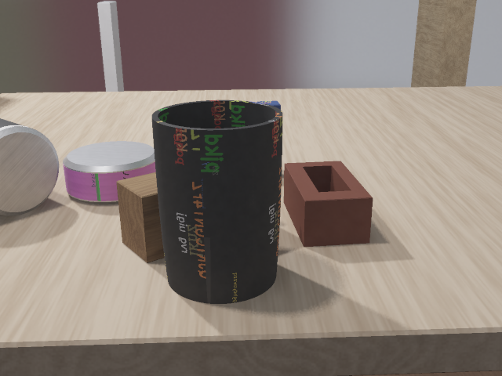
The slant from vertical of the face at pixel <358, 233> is 0°.
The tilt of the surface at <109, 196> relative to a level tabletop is 90°.
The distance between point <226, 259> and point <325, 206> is 4.0 inches.
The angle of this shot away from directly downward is 69°.
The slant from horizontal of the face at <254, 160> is 90°.
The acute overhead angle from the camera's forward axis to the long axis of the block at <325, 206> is 6°.
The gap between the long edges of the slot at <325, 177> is 1.0 inches.
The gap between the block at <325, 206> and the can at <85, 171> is 4.6 inches.
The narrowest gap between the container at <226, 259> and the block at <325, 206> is 1.2 inches.
